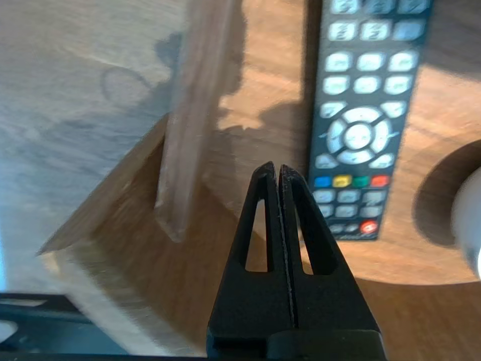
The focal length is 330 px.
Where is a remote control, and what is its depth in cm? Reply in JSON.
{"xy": [373, 29], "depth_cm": 14.2}
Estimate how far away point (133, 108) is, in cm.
68.2
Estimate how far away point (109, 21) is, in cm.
60.6
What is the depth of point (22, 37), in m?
0.621
